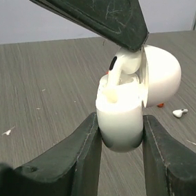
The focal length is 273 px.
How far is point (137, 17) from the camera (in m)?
0.13
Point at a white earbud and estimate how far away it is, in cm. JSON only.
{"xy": [126, 64], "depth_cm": 13.2}
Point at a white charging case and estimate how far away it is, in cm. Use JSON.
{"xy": [117, 111], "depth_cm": 11.3}
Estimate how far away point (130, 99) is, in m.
0.12
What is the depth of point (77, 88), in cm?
53.3
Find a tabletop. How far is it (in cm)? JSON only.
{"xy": [12, 91], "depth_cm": 50.6}
